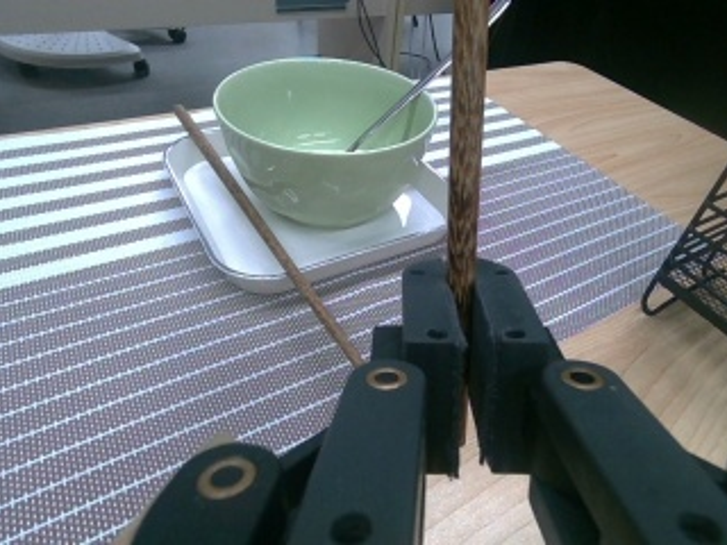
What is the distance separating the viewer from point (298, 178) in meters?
0.247

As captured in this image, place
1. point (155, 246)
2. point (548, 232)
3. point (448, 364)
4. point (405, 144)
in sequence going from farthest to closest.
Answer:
point (548, 232), point (155, 246), point (405, 144), point (448, 364)

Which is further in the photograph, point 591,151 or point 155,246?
point 591,151

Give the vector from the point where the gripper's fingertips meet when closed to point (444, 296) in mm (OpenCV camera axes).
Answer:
(-4, -3, -20)

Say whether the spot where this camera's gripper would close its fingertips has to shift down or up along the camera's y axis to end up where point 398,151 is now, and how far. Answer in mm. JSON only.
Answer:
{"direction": "up", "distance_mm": 68}

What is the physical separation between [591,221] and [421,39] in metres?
1.732

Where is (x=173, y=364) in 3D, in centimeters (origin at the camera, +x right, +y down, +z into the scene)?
(-8.3, 4.0, 22.4)

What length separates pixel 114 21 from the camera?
1229 millimetres

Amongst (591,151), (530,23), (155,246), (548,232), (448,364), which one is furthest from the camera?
(530,23)

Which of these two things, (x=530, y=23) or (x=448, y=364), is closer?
(x=448, y=364)

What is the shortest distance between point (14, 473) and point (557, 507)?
0.197m

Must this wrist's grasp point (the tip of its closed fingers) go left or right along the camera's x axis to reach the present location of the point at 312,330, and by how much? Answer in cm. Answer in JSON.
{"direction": "left", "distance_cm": 4.3}

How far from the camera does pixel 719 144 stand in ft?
1.409

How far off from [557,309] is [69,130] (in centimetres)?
34.9

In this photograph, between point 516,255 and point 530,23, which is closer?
point 516,255

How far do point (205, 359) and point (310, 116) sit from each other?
0.175 metres

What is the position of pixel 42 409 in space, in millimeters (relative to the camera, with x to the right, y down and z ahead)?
(-127, 54, 206)

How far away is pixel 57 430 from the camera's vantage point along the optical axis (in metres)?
0.200

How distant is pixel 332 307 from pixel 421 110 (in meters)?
0.132

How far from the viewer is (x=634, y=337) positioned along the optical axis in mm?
250

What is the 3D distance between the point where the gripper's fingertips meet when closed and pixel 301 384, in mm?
124

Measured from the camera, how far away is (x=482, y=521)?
180 millimetres

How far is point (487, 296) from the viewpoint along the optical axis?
0.091m

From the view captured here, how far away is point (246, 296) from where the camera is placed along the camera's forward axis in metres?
0.256

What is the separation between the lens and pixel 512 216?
0.322 meters

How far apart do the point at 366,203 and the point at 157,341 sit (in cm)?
12.4

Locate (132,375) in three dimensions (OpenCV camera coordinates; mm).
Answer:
(-98, 44, 219)
